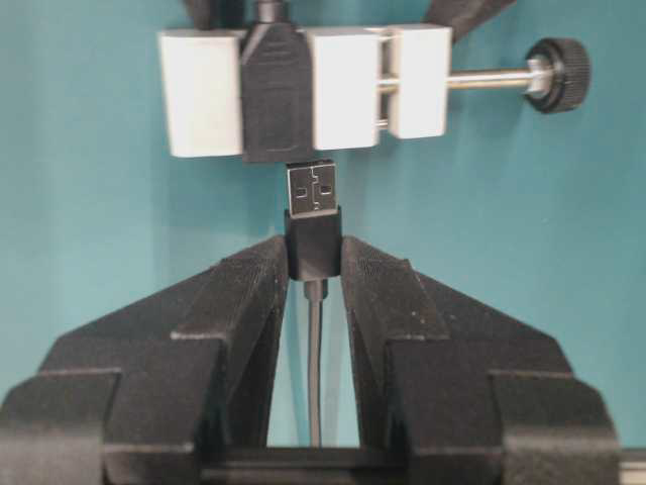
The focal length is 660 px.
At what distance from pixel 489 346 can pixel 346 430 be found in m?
0.143

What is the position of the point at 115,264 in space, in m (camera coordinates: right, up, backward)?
(-0.055, -0.003, -0.178)

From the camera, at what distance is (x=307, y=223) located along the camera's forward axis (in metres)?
0.160

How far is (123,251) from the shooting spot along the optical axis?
177mm

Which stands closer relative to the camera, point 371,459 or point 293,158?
point 371,459

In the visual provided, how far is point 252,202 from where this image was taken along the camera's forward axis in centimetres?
18.1

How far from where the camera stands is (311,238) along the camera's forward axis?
0.530 ft

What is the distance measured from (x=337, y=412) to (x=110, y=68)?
0.414 ft

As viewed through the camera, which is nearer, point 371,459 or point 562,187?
point 371,459

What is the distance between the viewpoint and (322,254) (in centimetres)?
16.4

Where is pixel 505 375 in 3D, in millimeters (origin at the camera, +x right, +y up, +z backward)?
(22, -15, -79)

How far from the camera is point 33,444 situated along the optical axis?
0.071m

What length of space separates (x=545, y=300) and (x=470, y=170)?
57mm

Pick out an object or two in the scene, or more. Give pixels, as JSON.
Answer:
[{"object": "female connector", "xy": [275, 97]}]

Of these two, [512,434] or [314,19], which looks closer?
[512,434]

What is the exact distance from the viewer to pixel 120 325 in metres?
0.093

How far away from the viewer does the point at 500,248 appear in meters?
0.208

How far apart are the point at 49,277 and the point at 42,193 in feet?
0.077
